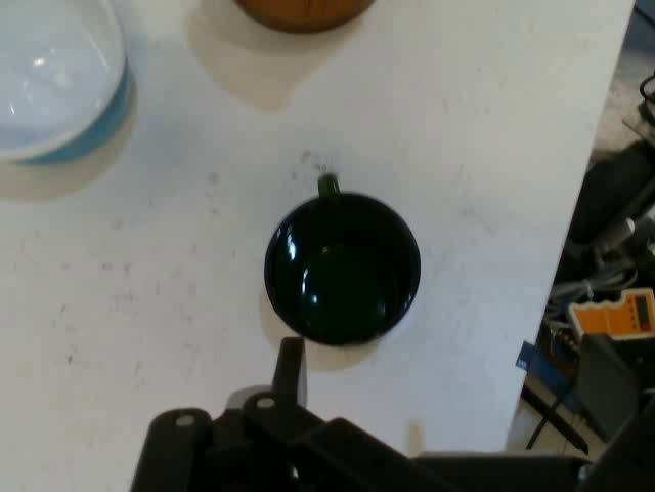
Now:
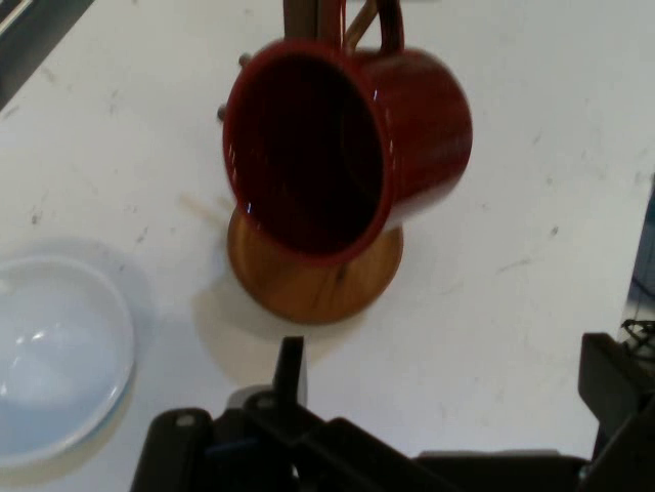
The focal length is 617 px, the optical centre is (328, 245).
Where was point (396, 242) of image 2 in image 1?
out of view
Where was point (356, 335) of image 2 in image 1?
[352, 41]
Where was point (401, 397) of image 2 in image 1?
[399, 95]
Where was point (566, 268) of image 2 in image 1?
out of view
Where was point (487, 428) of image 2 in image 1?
[485, 115]
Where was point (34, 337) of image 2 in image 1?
[35, 63]
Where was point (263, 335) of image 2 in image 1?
[257, 49]
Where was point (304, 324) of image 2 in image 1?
[298, 34]
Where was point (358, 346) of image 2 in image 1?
[354, 52]
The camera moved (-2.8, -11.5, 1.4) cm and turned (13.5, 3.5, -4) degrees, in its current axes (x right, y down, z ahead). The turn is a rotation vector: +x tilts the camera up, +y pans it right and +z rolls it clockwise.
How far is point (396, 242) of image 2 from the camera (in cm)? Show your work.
In image 1: out of view, so can't triangulate
Depth by eye ≈ 53.2 cm
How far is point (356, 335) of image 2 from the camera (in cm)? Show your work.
In image 1: (352, 41)
Lens distortion: small
Corrected for the turn = (352, 41) rotated by (-13.5, -3.5, 4) degrees = (322, 194)
Shift in y = 194 - 335 = -141 px
Pixels from centre = 194 - 245 = -51 px
Depth = (focal length × move down - pixels from centre × move ahead) / shift = (617 × (-11.5) - (-51) × 1.4) / (-141) = (-7095.5 - (-71.4)) / (-141) = -7024.1 / (-141) = 49.8 cm
